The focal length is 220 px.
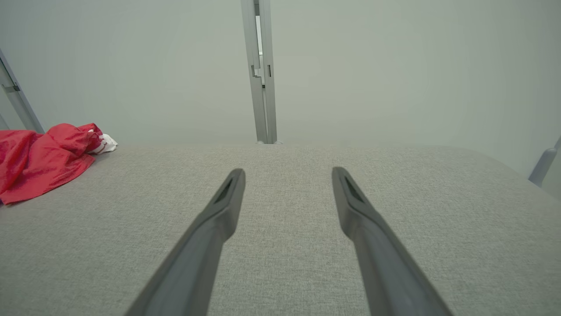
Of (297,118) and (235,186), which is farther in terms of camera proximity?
(297,118)

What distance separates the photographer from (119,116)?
0.83 m

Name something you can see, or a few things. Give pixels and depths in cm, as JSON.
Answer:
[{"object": "garment", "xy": [39, 158], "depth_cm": 36.3}]

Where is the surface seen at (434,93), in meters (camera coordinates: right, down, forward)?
(0.476, -0.194, 0.656)

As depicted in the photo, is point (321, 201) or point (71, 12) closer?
point (321, 201)

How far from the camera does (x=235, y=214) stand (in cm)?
9.0

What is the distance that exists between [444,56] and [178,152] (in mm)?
755

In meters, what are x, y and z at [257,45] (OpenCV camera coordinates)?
(-0.070, -0.336, 0.657)

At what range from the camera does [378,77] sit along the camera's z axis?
2.152 feet

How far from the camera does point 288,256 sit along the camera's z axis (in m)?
0.23

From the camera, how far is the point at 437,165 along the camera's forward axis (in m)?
0.38

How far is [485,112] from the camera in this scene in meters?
0.66

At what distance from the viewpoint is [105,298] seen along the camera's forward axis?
0.20 meters

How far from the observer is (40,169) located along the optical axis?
35.9cm

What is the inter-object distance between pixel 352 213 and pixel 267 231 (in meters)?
0.19

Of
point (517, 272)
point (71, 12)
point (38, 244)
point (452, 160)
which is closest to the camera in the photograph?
point (517, 272)

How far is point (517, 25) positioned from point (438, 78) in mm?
229

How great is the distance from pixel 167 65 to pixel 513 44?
103.7cm
